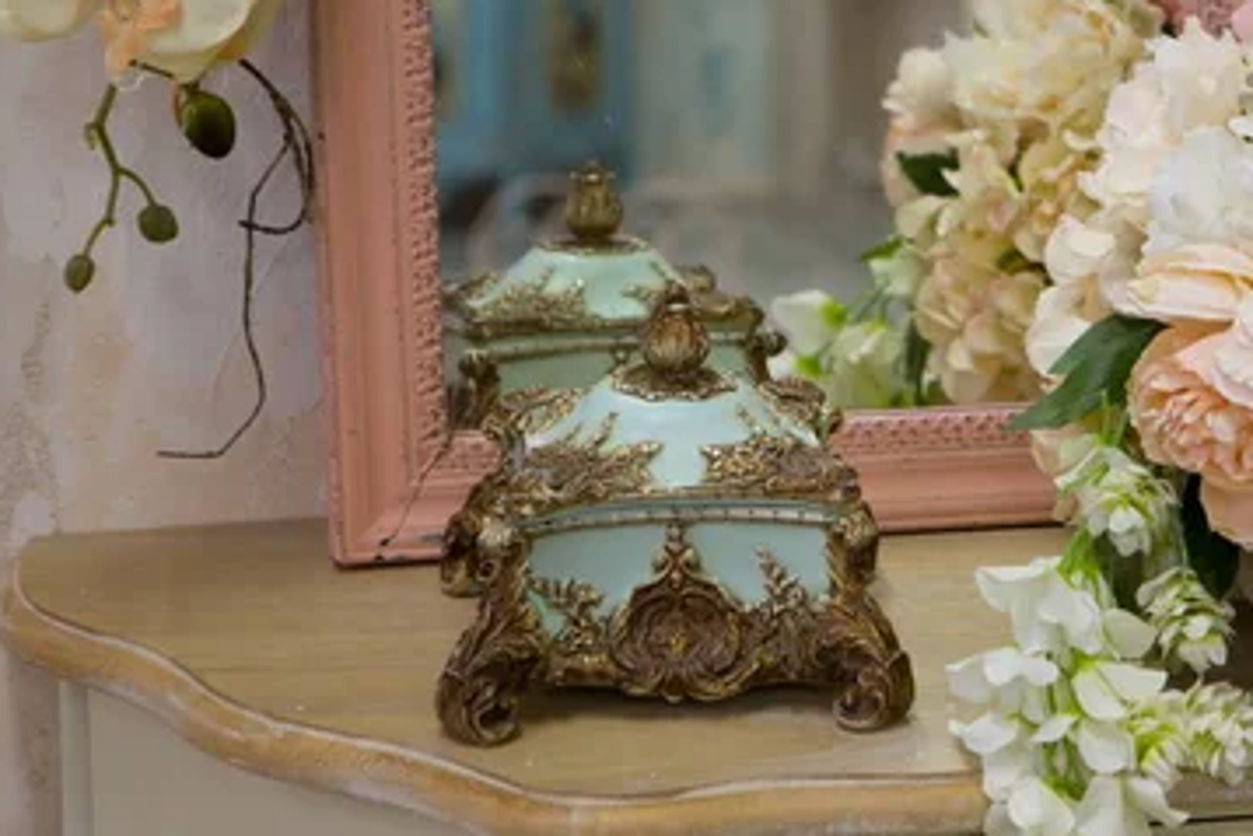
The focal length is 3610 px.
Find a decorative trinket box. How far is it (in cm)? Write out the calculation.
Location: (670, 543)
Opposite edges: (449, 554), (876, 536)
Span in the image = √((876 − 449)² + (554 − 536)²) = 427 px
Real span ≈ 16.5 cm
Distance = focal length × real span / span in the image = 3610 × 16.5 / 427 = 139.5 cm
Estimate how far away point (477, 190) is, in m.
1.56
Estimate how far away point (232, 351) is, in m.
1.59
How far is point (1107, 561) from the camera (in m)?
1.40
